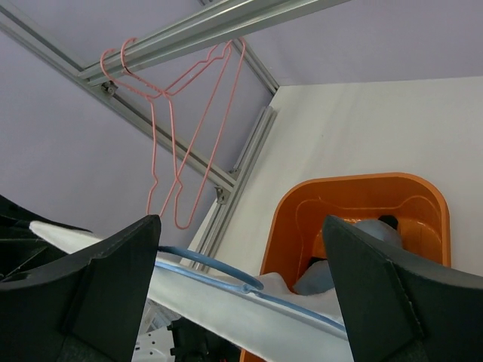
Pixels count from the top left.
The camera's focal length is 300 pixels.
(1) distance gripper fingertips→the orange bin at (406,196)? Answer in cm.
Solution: 43.7
